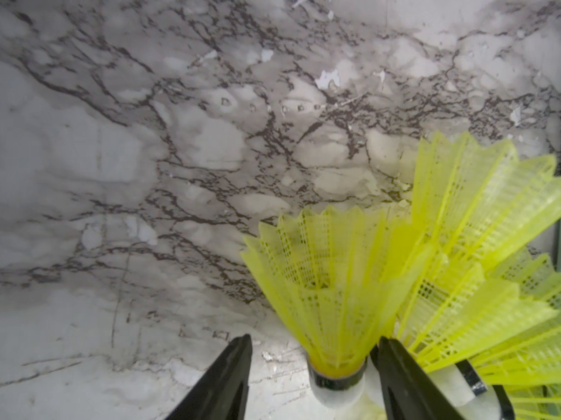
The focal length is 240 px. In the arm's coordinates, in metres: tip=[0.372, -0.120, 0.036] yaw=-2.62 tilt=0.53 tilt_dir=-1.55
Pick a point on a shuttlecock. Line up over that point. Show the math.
Shuttlecock: pixel (332, 267)
Going straight down, the gripper lands at: (313, 347)
Error right in the image ~ 0.016 m
Error up in the image ~ 0.026 m
Image right, in the arm's axes = (cos(yaw), sin(yaw)) = (cos(-2.62), sin(-2.62)) = (-0.867, -0.498)
Image up, in the arm's axes = (-sin(yaw), cos(yaw)) = (0.498, -0.867)
Move = error right * image right + error up * image up = 0.016 * (-0.867, -0.498) + 0.026 * (0.498, -0.867) = (-0.001, -0.031) m
Goal = tip + move = (0.372, -0.120) + (-0.001, -0.031) = (0.371, -0.151) m
Distance to move = sqrt((-0.001)**2 + (-0.031)**2) = 0.031 m
Already lined up (within 0.02 m)? 0.031 >= 0.02, so no
